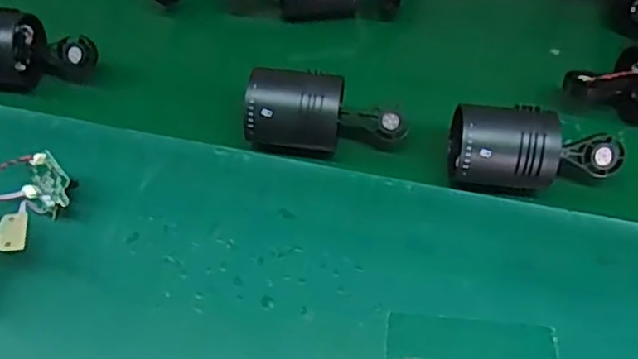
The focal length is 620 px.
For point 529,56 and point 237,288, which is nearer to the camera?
point 237,288

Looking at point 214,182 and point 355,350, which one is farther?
point 214,182

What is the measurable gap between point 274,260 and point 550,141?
197 millimetres

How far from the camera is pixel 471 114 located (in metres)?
0.425

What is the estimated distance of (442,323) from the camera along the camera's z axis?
38.2cm

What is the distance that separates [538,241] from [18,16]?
41.9 centimetres

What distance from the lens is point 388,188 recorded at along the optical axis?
437 millimetres

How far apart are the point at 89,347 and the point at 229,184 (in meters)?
0.139

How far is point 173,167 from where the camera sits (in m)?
0.447

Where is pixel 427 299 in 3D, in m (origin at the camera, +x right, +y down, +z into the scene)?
(0.068, 0.076, 0.390)

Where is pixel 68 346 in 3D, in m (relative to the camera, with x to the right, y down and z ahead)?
(-0.148, 0.099, 0.368)

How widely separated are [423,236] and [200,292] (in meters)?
0.150

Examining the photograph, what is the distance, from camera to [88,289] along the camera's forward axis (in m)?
0.387

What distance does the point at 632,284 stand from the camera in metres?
0.401

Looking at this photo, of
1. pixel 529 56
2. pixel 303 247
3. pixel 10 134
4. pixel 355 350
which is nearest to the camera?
pixel 355 350

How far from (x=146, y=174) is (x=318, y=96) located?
13.5cm

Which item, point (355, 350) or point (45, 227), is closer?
point (355, 350)

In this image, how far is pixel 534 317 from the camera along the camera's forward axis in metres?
0.383

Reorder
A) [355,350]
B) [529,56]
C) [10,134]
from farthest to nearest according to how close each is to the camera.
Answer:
[529,56], [10,134], [355,350]

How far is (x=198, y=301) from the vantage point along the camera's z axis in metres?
0.384

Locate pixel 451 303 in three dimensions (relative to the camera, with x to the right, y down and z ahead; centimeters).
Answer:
(8.3, 7.8, 38.9)

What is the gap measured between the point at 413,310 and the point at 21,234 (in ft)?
0.790

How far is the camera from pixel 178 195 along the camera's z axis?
0.431 m
